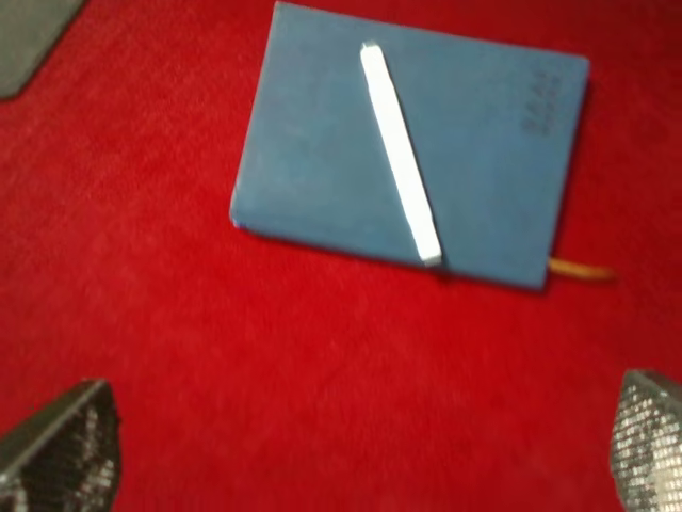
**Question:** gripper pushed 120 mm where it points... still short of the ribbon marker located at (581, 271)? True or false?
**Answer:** true

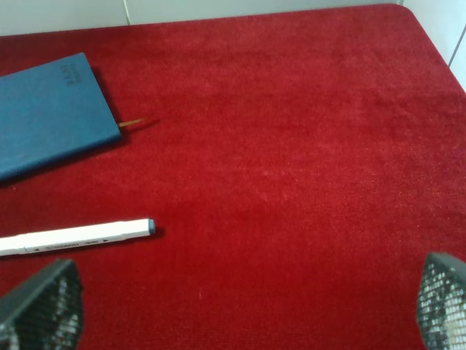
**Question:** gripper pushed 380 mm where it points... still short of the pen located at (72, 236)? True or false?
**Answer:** false

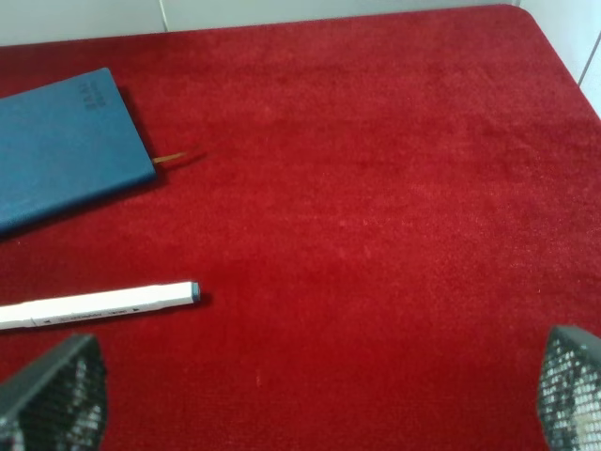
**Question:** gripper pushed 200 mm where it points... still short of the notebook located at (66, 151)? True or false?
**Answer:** true

